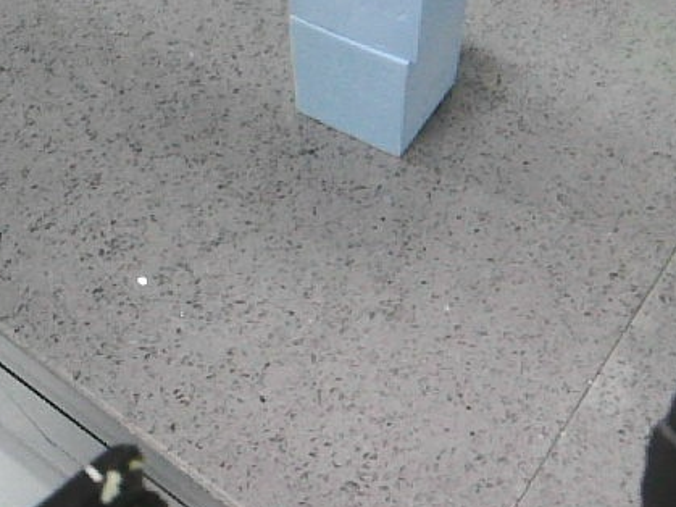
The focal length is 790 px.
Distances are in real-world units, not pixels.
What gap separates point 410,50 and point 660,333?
158mm

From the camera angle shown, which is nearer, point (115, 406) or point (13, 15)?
point (115, 406)

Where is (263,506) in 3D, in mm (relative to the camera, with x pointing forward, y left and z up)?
(289, 27, -92)

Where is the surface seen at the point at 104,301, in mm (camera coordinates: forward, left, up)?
(337, 97, -20)

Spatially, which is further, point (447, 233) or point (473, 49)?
point (473, 49)

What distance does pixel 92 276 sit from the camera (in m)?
0.343

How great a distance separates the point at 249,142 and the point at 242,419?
14.1 centimetres

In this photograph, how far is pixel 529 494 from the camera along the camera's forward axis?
291 mm

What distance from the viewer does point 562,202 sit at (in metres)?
0.368

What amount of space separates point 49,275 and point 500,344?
0.192 metres

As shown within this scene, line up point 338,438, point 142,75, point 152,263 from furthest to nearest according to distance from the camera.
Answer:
point 142,75 > point 152,263 > point 338,438

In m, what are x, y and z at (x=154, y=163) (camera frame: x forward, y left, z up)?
(0.378, 0.085, 0.041)

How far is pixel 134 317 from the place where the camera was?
333 millimetres

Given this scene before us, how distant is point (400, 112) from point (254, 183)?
2.97 inches

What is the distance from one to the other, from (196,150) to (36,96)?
0.086 m

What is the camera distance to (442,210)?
1.195ft

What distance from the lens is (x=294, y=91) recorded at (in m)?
0.405

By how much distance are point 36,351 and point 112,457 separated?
233 mm

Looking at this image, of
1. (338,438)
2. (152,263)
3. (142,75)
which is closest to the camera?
(338,438)

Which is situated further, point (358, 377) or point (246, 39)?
point (246, 39)

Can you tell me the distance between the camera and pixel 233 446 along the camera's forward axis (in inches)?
11.88

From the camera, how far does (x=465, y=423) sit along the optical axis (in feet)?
1.006

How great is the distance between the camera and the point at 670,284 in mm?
343
